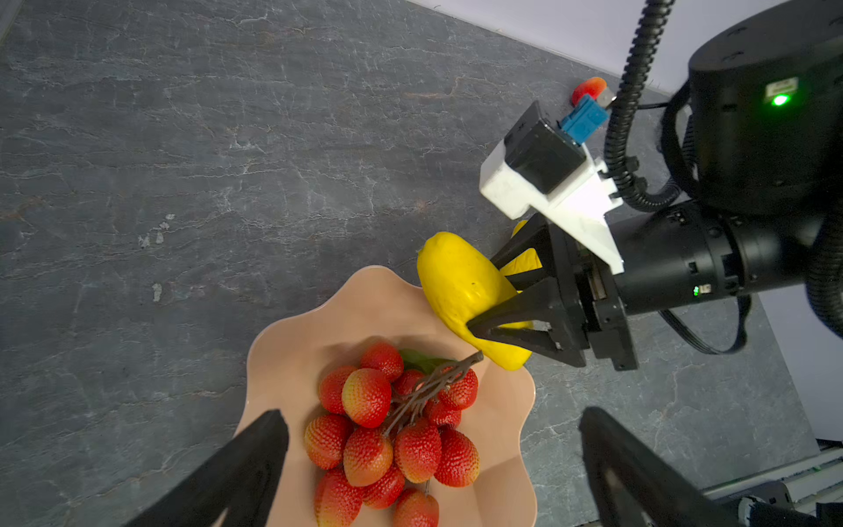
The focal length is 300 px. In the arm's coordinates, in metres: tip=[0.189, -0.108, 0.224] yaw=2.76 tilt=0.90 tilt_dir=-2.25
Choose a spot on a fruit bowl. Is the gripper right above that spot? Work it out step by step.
Fruit bowl: at (319, 328)
Where the gripper would land: (357, 406)
Gap right in the image ≈ -0.031 m
Gap up in the image ≈ 0.055 m
Image right, in the arm's axes = (cos(yaw), sin(yaw)) = (cos(2.76), sin(2.76)) = (-0.928, 0.372)
Image up, in the arm's axes = (-sin(yaw), cos(yaw)) = (-0.372, -0.928)
Move = gap right × image right + gap up × image up = -0.031 × (-0.928, 0.372) + 0.055 × (-0.372, -0.928) = (0.008, -0.063) m
Target = tip + move = (0.189, -0.108) + (0.008, -0.063) = (0.197, -0.171) m
Length of the move = √(0.008² + (-0.063)²) = 0.064 m
Lined up (within 0.02 m)? 0.064 ≥ 0.02, so no
